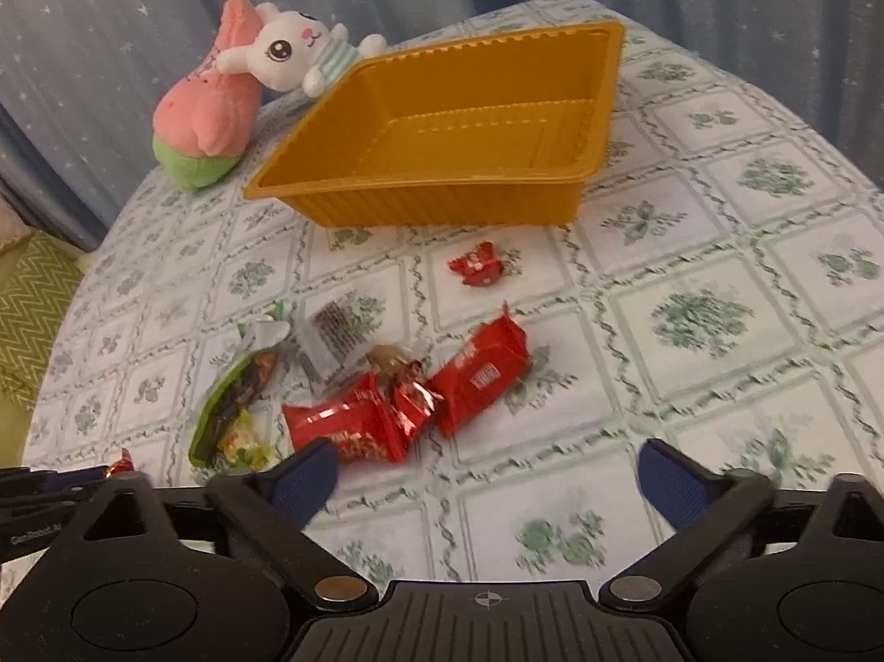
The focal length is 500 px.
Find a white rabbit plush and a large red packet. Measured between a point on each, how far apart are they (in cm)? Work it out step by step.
White rabbit plush: at (292, 51), depth ≈ 48.9 cm
Large red packet: at (494, 357), depth ≈ 24.2 cm
Gap in the image plane ≈ 40.2 cm
Depth gap = 48.9 − 24.2 = 24.7 cm
Straight-line distance = √(gap in the image plane² + depth gap²) = √(40.2² + 24.7²) = 47.2 cm
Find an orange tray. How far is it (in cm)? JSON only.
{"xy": [475, 129], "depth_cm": 42.5}
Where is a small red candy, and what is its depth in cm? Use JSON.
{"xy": [479, 266], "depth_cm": 29.7}
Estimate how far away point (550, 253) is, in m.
0.31
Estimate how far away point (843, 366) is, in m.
0.20
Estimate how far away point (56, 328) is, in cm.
93.8
